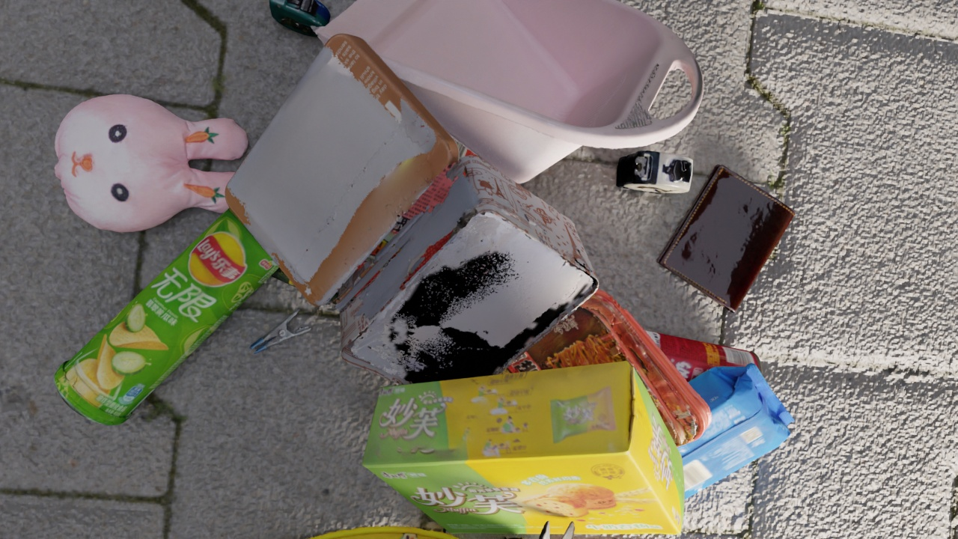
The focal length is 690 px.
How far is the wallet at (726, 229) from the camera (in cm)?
69.8
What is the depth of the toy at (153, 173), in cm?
61.0
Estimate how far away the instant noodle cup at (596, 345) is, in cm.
61.6
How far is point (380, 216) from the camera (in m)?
0.60
